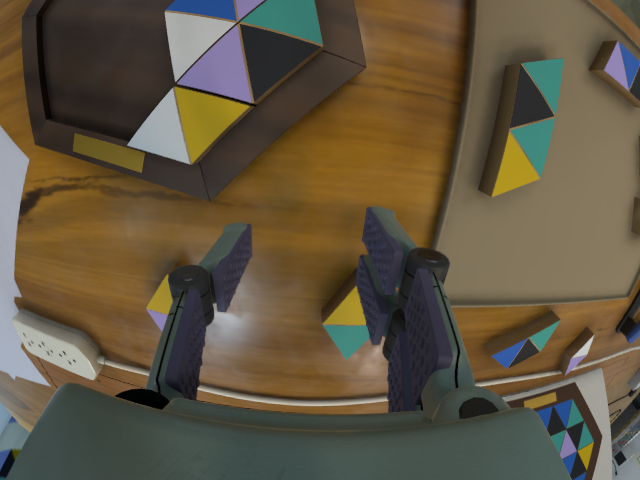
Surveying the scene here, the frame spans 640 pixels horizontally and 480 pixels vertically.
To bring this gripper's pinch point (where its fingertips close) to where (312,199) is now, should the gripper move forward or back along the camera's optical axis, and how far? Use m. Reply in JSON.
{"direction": "forward", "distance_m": 0.070}

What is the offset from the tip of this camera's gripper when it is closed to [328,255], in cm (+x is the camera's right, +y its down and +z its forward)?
(1.3, 0.3, 8.8)

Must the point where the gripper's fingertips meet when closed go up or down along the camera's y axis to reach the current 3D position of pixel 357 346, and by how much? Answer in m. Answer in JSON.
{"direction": "down", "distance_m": 0.081}

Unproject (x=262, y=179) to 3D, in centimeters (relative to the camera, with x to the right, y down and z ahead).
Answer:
(-3.9, -4.1, 19.3)

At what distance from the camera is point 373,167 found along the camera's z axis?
0.191 m

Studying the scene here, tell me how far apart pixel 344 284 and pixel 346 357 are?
0.069 metres

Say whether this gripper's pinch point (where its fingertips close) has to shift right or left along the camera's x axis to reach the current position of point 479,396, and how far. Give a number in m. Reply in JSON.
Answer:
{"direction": "right", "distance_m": 0.035}

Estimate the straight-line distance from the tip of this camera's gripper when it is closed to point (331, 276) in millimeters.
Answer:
99

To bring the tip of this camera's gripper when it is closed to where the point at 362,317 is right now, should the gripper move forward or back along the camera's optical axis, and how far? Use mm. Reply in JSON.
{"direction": "forward", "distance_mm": 89}

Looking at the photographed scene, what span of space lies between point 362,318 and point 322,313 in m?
0.033

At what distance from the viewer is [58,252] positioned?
0.694 ft

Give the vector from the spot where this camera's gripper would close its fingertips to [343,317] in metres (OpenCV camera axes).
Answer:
(0.025, 0.051, 0.089)

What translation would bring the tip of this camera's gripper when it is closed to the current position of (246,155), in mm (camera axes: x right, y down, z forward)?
(-38, -60, 36)

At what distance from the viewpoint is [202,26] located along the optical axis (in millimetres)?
122

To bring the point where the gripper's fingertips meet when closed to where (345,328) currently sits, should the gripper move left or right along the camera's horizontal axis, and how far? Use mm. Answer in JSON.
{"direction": "right", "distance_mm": 27}

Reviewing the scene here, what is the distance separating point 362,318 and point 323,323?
31mm

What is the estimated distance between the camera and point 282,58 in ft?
0.436

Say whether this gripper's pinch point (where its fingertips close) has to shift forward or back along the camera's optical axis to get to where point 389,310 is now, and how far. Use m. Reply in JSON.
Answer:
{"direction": "back", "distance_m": 0.017}

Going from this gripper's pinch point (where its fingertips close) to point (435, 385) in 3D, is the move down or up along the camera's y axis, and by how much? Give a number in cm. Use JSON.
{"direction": "down", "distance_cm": 2.0}

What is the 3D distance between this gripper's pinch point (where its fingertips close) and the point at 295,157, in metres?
0.086
